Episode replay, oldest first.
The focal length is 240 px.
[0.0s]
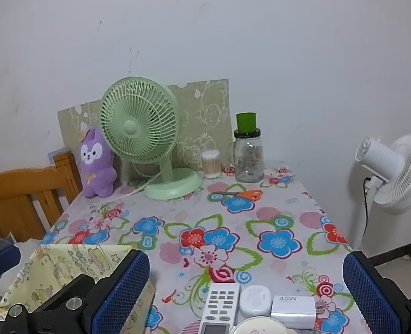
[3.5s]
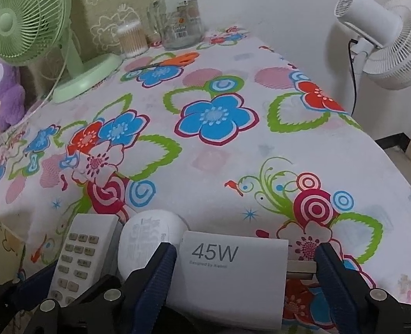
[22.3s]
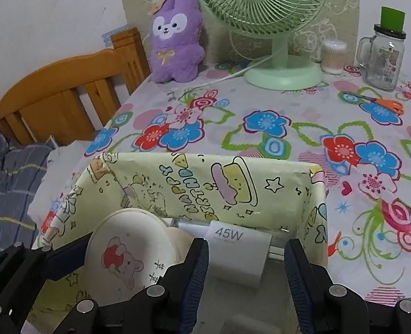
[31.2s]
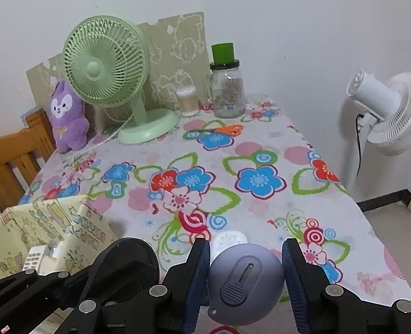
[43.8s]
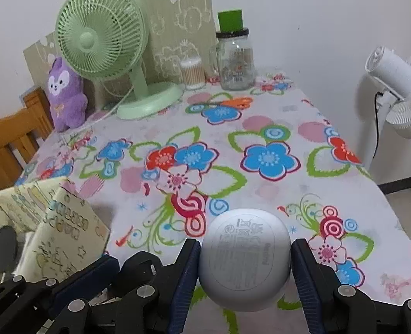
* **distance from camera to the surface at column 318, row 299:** 6 centimetres
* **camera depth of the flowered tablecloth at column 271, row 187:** 28 centimetres
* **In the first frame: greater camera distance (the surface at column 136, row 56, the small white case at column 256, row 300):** The surface at column 136, row 56
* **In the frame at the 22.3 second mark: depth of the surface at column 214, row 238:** 19 centimetres
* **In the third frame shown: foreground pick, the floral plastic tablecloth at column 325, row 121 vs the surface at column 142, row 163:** The surface at column 142, row 163
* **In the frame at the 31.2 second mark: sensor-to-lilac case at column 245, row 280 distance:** 10 centimetres
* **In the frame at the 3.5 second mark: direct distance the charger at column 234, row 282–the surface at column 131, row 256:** 6 centimetres
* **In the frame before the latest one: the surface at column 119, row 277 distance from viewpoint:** 11 centimetres
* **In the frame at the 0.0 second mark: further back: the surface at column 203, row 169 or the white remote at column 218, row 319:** The surface at column 203, row 169
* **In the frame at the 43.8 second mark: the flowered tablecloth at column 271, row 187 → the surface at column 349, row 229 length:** 11 centimetres
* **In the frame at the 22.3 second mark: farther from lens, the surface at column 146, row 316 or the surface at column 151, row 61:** The surface at column 151, row 61
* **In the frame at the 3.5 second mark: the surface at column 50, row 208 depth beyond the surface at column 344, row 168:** 5 centimetres
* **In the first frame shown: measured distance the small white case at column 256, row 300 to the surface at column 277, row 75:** 63 centimetres
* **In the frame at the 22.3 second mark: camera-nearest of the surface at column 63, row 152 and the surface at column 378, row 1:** The surface at column 378, row 1
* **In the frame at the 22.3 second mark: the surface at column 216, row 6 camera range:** 34 centimetres
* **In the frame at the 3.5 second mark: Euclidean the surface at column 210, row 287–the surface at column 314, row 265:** 5 centimetres
